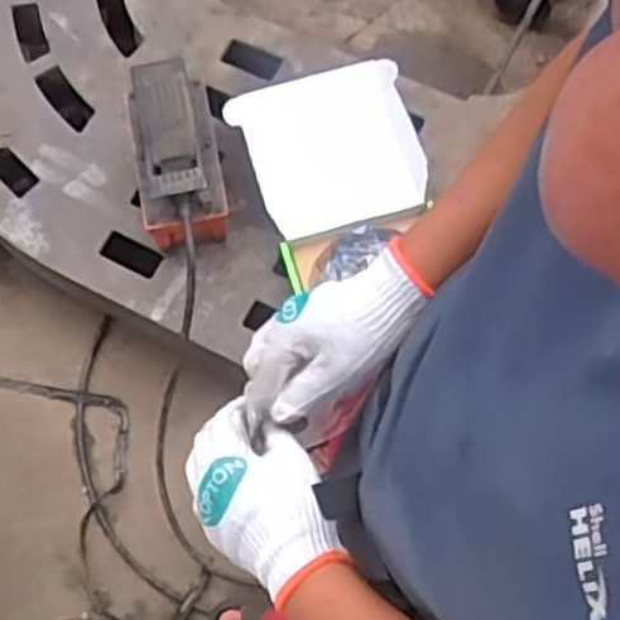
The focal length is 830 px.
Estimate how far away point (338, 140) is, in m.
1.350
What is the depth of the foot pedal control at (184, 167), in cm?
137.4
